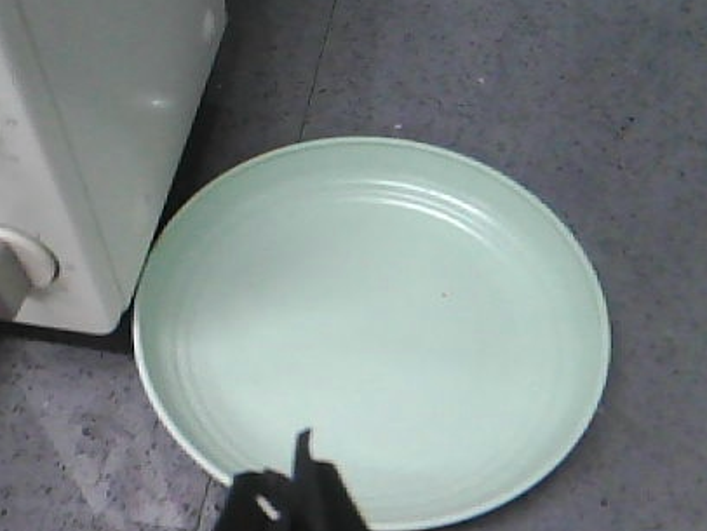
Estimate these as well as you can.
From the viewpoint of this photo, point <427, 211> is 41.3 cm away.
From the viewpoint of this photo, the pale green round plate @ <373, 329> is 38.1 cm away.
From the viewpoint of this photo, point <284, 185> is 41.0 cm away.
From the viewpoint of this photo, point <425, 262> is 40.3 cm away.
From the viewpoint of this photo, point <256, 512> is 9.6 cm away.
